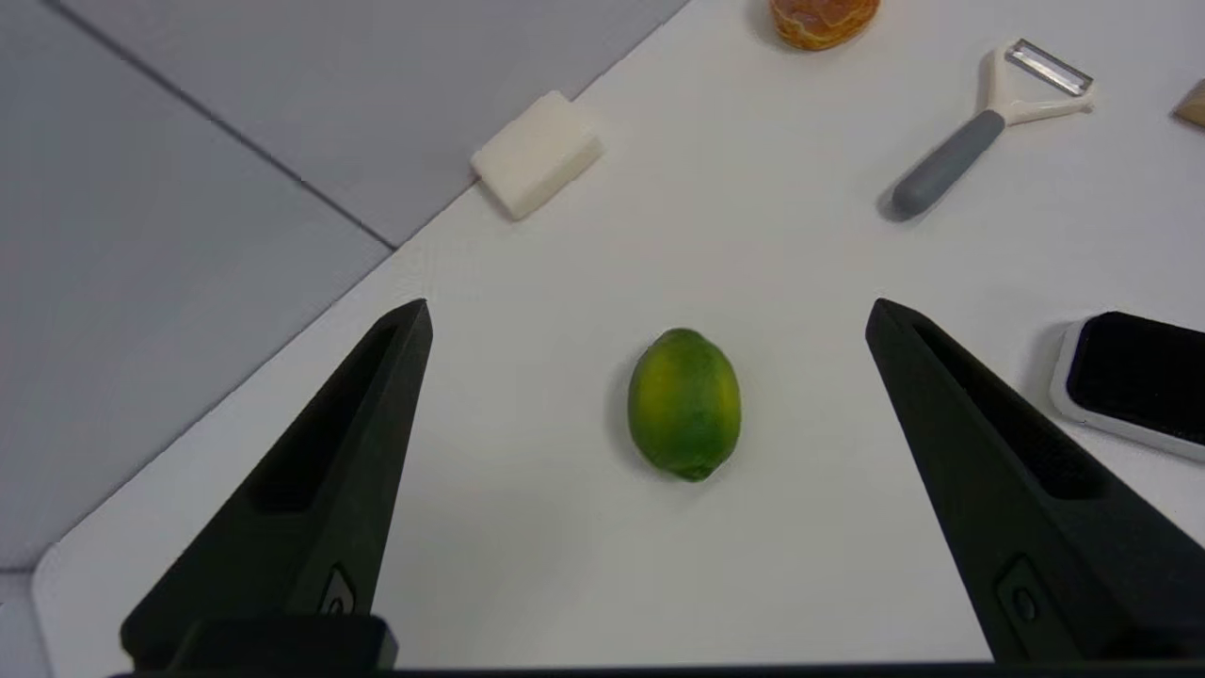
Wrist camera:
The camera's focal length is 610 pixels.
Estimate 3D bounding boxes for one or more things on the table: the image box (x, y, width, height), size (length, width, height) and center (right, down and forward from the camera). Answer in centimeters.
- grey vegetable peeler: [892, 40, 203, 178], [15.3, 5.9, 2.2], [23.8, -13.6, 38.2] cm

